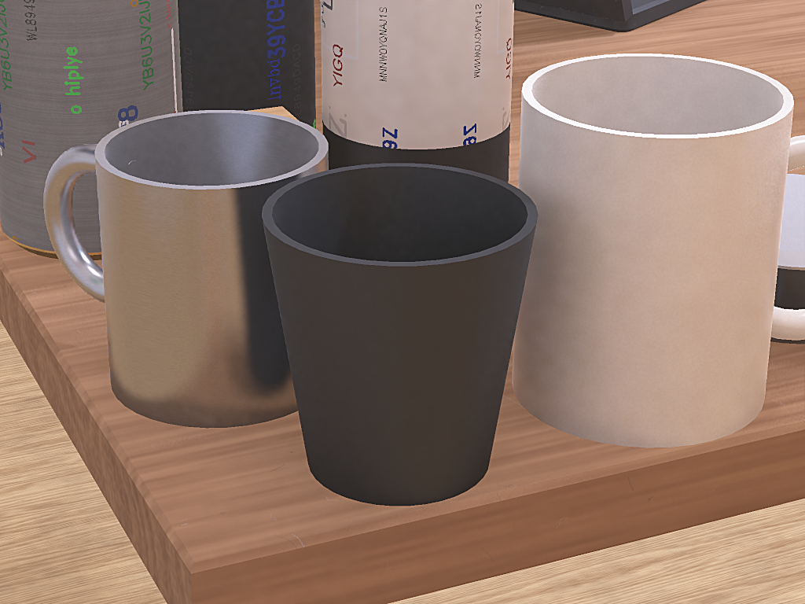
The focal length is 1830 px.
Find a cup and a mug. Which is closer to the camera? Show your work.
Cup: at (398, 327), depth ≈ 50.6 cm
Mug: at (188, 259), depth ≈ 56.0 cm
Comparison: 50.6 < 56.0
Closer to the camera: cup
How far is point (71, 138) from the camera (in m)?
0.680
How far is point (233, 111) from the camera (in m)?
0.616
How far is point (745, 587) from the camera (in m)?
2.180
